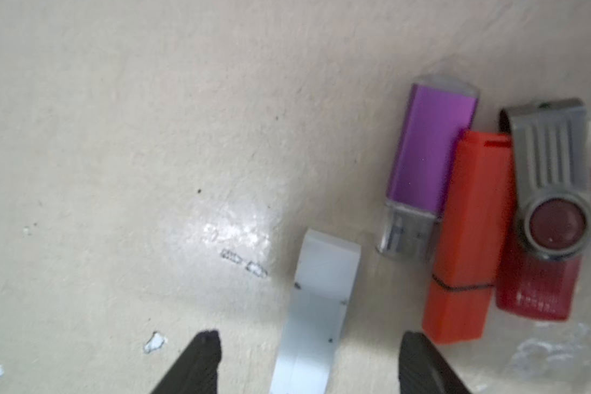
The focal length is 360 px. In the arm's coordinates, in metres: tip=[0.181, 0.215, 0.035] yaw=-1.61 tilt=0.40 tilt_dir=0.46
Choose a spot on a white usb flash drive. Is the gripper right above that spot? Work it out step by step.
White usb flash drive: at (316, 320)
Going straight down, the gripper lands at: (324, 314)
Offset right in the picture: about -0.002 m
Offset up in the picture: about -0.002 m
Picture right, in the arm's axes = (cos(yaw), sin(yaw)) = (cos(-1.61), sin(-1.61)) = (-0.039, -0.999)
Picture up, in the arm's axes = (-sin(yaw), cos(yaw)) = (0.999, -0.039)
Move = offset right * picture right + offset up * picture up = -0.002 * (-0.039, -0.999) + (-0.002) * (0.999, -0.039) = (-0.002, 0.002) m
New position = tip + move = (0.181, 0.215) + (-0.002, 0.002) = (0.179, 0.217) m
Length of the move = sqrt((-0.002)^2 + 0.002^2) = 0.003 m
Lined up (within 0.02 m)? 0.003 < 0.02, so yes
